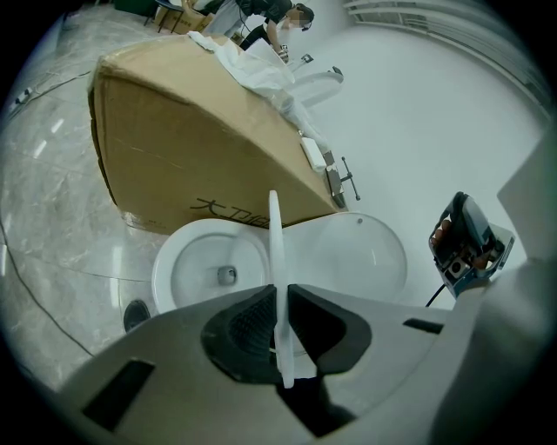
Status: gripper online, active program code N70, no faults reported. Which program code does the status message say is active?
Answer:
The active program code is N70.
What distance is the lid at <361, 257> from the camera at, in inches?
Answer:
14.0
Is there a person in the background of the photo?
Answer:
Yes, there is.
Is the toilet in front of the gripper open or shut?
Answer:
The toilet is open.
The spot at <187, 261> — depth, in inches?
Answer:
12.7
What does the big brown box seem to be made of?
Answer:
It seems to be made of cardboard.
